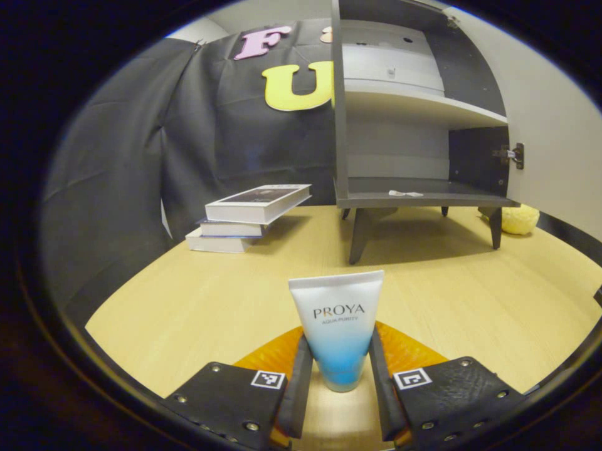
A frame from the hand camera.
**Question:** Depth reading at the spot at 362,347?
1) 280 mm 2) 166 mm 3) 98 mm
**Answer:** 3

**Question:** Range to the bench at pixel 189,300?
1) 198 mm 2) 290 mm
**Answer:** 2

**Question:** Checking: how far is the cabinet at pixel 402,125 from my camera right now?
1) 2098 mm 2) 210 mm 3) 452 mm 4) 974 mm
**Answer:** 3

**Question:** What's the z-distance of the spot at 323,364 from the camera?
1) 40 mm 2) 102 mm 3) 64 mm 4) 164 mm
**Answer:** 2

